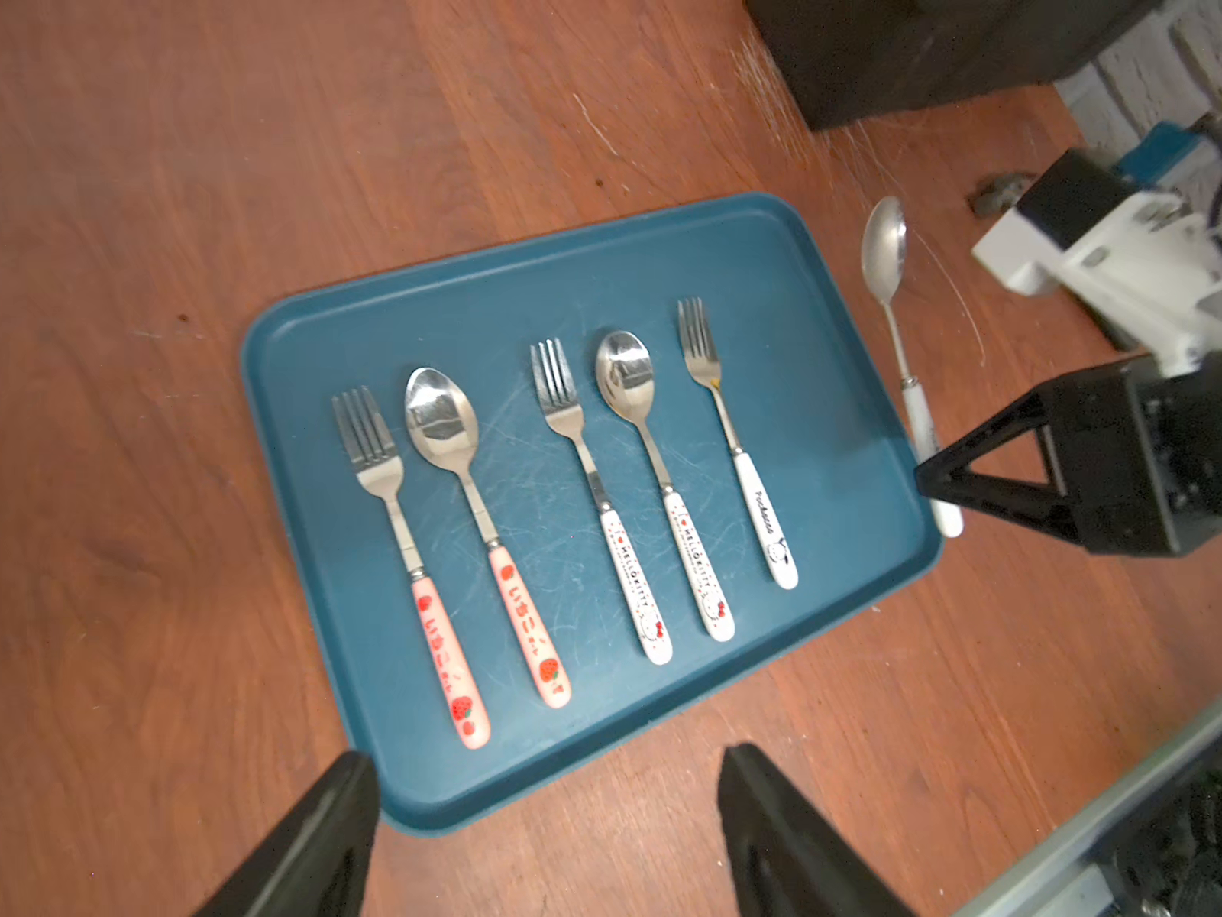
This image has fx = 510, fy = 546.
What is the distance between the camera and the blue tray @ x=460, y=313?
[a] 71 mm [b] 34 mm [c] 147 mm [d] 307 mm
[d] 307 mm

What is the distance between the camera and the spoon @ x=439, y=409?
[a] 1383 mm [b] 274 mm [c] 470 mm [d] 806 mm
[b] 274 mm

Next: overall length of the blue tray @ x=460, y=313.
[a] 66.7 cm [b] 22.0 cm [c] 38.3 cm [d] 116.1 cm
[c] 38.3 cm

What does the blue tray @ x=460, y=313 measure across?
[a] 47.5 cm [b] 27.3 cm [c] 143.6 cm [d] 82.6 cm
[b] 27.3 cm

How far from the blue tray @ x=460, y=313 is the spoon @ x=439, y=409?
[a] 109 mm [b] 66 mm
[b] 66 mm

